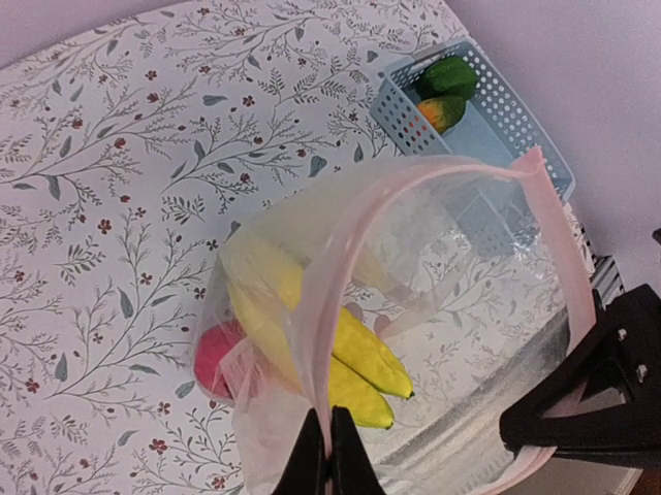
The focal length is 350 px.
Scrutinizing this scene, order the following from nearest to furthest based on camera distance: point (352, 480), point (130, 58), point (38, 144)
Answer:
1. point (352, 480)
2. point (38, 144)
3. point (130, 58)

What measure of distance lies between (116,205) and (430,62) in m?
0.460

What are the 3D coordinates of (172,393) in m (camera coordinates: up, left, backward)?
(-0.159, 0.163, -0.326)

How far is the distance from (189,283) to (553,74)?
705mm

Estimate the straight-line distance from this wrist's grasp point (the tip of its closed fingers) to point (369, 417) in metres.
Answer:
0.120

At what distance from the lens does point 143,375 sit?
0.320 meters

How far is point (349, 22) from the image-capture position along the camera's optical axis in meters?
0.506

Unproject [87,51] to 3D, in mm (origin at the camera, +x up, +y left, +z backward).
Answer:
(277, 346, -374)

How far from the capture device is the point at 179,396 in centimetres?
32.7

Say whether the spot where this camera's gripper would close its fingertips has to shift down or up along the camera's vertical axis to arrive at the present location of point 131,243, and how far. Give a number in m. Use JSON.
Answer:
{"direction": "up", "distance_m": 0.051}

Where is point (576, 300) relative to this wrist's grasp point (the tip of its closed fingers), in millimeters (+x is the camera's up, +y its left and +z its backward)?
(24, -119, -45)

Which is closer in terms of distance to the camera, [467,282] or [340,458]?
[340,458]

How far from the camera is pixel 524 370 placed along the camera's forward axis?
16.94 inches

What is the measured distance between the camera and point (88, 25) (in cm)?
37.9

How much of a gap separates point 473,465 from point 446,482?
0.142 ft

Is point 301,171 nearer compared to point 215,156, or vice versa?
point 215,156

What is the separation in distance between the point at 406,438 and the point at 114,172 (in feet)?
1.550

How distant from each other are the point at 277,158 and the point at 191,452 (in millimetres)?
354

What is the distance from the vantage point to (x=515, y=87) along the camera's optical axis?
1.990 feet

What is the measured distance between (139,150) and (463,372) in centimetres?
49.0

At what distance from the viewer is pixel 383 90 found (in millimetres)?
411

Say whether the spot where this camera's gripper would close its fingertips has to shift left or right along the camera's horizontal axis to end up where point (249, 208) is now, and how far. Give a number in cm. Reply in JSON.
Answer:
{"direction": "left", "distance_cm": 8.9}

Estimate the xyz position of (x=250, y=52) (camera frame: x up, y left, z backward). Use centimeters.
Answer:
(27.1, 10.9, -44.1)

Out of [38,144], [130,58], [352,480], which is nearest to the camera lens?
[352,480]

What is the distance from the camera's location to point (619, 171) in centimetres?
49.4

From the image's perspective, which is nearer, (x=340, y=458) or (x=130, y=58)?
(x=340, y=458)

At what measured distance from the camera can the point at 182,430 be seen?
12.52 inches
